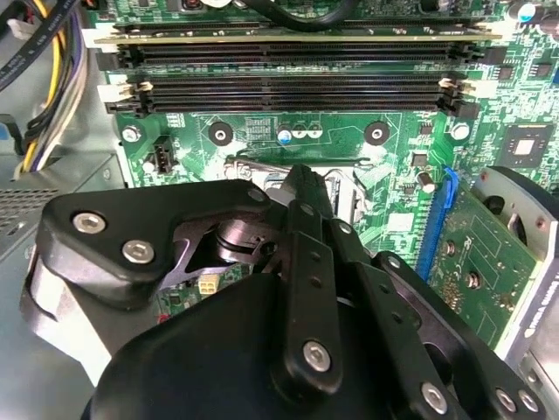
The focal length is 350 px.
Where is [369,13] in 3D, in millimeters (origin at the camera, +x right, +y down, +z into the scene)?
(37, -79, 139)

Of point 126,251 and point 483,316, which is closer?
point 126,251

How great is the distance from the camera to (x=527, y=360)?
0.236m

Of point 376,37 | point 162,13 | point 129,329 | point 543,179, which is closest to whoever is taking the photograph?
point 129,329

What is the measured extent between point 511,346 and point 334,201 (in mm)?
98

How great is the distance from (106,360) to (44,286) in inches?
0.88

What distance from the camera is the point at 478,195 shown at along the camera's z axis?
15.4cm

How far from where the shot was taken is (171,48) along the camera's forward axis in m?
0.140

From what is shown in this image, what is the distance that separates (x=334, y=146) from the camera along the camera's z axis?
0.170m

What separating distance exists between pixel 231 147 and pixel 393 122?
3.09 inches

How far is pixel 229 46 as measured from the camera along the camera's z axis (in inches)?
5.53

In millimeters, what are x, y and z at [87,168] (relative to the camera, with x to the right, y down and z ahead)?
(-94, -19, 168)

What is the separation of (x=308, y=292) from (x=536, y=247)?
9.3 centimetres

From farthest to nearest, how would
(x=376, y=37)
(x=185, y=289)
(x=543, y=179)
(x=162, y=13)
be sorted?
1. (x=185, y=289)
2. (x=543, y=179)
3. (x=162, y=13)
4. (x=376, y=37)

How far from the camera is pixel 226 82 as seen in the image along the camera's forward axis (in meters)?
0.150

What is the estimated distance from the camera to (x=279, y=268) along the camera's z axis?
0.315 ft

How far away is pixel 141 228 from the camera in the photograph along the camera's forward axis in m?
0.076

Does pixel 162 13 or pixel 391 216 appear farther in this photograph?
pixel 391 216

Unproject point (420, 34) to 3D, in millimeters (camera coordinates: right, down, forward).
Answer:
(47, -58, 114)

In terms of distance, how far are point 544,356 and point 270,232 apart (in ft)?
0.776

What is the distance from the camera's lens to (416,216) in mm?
190

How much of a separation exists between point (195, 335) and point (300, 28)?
9.8 centimetres

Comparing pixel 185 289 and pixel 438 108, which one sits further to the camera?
pixel 185 289
